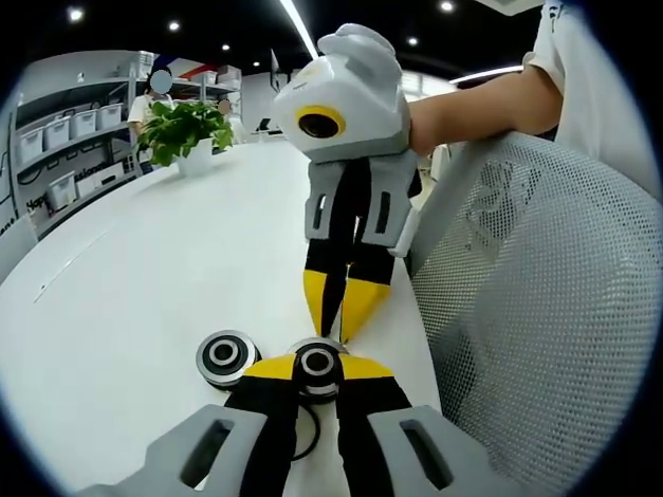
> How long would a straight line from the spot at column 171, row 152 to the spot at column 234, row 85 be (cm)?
399.7 cm
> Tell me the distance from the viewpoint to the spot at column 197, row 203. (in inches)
15.9 in
